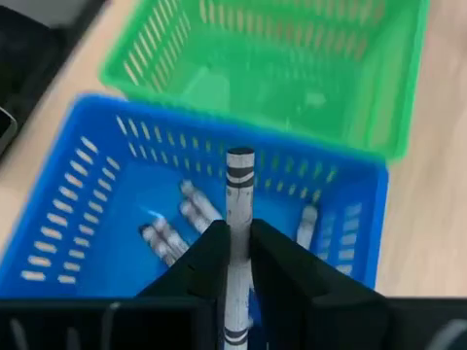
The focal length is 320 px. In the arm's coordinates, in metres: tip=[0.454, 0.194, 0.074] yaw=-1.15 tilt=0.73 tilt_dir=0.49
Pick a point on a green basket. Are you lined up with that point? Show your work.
Green basket: pixel (299, 67)
Spot straight below the gripper: (243, 231)
Gap right in the picture ≈ 0.046 m
Gap up in the picture ≈ 0.129 m
Picture right, in the arm's axes = (cos(yaw), sin(yaw)) = (cos(-1.15), sin(-1.15)) = (0.408, -0.913)
Picture up, in the arm's axes = (-sin(yaw), cos(yaw)) = (0.913, 0.408)
Move = gap right × picture right + gap up × picture up = 0.046 × (0.408, -0.913) + 0.129 × (0.913, 0.408) = (0.137, 0.011) m
New position = tip + move = (0.454, 0.194) + (0.137, 0.011) = (0.591, 0.205) m
Length of the move = √(0.137² + 0.011²) = 0.137 m
Lined up (within 0.02 m)? 0.137 ≥ 0.02, so no
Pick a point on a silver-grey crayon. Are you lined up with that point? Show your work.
Silver-grey crayon: pixel (240, 156)
Spot straight below the gripper: (243, 231)
Gap right in the picture ≈ 0.000 m
Gap up in the picture ≈ 0.019 m
Picture right, in the arm's axes = (cos(yaw), sin(yaw)) = (cos(-1.15), sin(-1.15)) = (0.408, -0.913)
Picture up, in the arm's axes = (-sin(yaw), cos(yaw)) = (0.913, 0.408)
Move = gap right × picture right + gap up × picture up = 0.000 × (0.408, -0.913) + 0.019 × (0.913, 0.408) = (0.017, 0.008) m
New position = tip + move = (0.454, 0.194) + (0.017, 0.008) = (0.471, 0.202) m
Length of the move = √(0.017² + 0.008²) = 0.019 m
Lined up (within 0.02 m)? 0.019 < 0.02, so yes
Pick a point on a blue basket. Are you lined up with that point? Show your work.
Blue basket: pixel (130, 147)
Spot straight below the gripper: (243, 231)
Gap right in the picture ≈ -0.063 m
Gap up in the picture ≈ 0.062 m
Picture right, in the arm's axes = (cos(yaw), sin(yaw)) = (cos(-1.15), sin(-1.15)) = (0.408, -0.913)
Picture up, in the arm's axes = (-sin(yaw), cos(yaw)) = (0.913, 0.408)
Move = gap right × picture right + gap up × picture up = -0.063 × (0.408, -0.913) + 0.062 × (0.913, 0.408) = (0.031, 0.083) m
New position = tip + move = (0.454, 0.194) + (0.031, 0.083) = (0.485, 0.277) m
Length of the move = √(0.031² + 0.083²) = 0.089 m
Lined up (within 0.02 m)? 0.089 ≥ 0.02, so no
